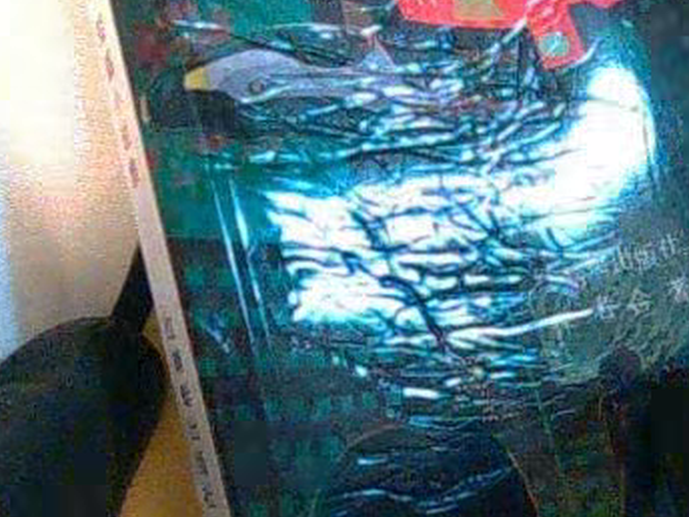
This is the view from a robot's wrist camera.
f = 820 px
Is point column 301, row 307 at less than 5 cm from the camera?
no
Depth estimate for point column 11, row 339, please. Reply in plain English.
Point column 11, row 339 is at a depth of 9.2 cm.
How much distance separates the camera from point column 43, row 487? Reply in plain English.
The image puts point column 43, row 487 at a depth of 6.7 cm.
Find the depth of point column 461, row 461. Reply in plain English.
The range from the camera to point column 461, row 461 is 8.6 cm.
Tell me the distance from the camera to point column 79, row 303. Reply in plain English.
The camera is separated from point column 79, row 303 by 9.6 cm.
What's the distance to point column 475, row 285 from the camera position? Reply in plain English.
The distance between the camera and point column 475, row 285 comes out to 9.1 cm.
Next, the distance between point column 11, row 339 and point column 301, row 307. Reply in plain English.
The distance from point column 11, row 339 to point column 301, row 307 is 3.6 cm.
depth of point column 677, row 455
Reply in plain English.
Point column 677, row 455 is at a depth of 8.9 cm.
